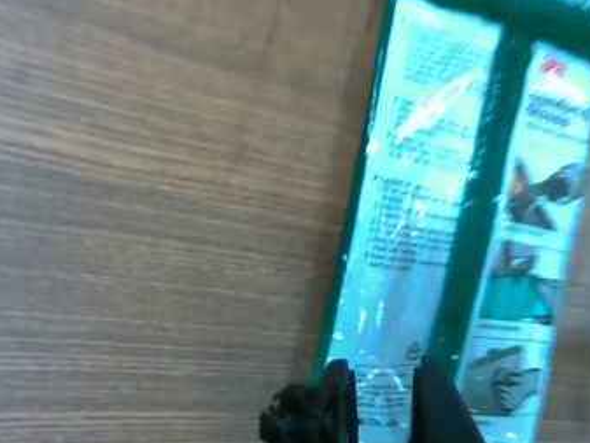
The scene depth at the spot at <156, 98> is 0.214 m.
In this image, the depth of the spot at <42, 232> is roughly 0.210 m.
distance from the spot at <277, 189> to the spot at <440, 102> is roughly 0.079 m
The range from the camera to the spot at <182, 35> is 0.213 m.
Measured from the camera, the spot at <277, 189> is 0.234 m away.
